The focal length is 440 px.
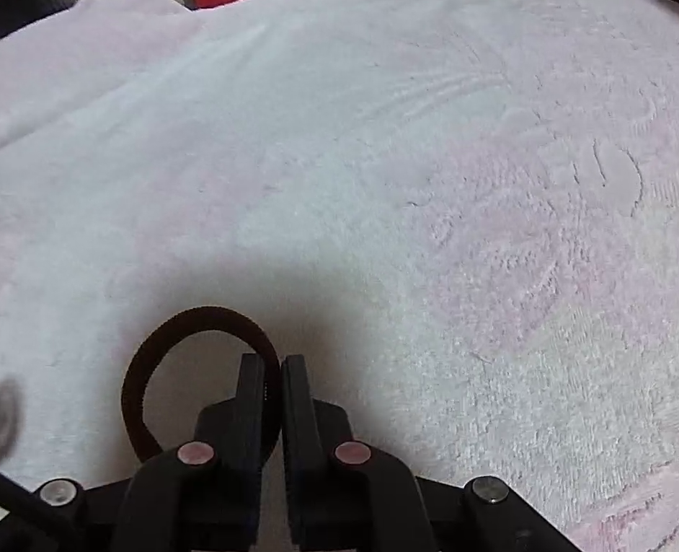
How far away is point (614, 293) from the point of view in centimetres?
16.4

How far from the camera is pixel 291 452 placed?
8.4 centimetres

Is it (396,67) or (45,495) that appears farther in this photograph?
(396,67)

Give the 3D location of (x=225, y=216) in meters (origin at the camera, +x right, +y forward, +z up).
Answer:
(-0.059, 0.225, 0.031)

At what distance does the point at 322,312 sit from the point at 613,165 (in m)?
0.177

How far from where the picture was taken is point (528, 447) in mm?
135

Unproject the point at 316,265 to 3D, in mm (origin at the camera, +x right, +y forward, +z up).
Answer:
(-10, 196, 5)

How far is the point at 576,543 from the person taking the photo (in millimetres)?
112

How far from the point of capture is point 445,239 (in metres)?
0.193

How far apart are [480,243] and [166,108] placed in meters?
0.267

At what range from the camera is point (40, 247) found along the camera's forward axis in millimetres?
244

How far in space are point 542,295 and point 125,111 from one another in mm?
353

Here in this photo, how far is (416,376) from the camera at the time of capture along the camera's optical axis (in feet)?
0.521

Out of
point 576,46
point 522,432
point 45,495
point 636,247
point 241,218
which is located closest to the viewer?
point 45,495

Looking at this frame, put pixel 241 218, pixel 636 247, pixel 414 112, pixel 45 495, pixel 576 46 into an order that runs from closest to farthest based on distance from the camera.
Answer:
pixel 45 495 < pixel 636 247 < pixel 241 218 < pixel 414 112 < pixel 576 46

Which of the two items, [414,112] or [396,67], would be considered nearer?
[414,112]

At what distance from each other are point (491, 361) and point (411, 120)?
5.99 inches

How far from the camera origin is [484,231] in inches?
7.58

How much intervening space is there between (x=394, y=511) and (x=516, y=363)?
4.07 inches

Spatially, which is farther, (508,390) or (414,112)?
(414,112)

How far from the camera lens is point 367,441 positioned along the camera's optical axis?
0.147m

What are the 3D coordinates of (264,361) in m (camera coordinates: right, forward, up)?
(-0.022, 0.129, -0.026)

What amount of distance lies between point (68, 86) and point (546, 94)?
47.4cm
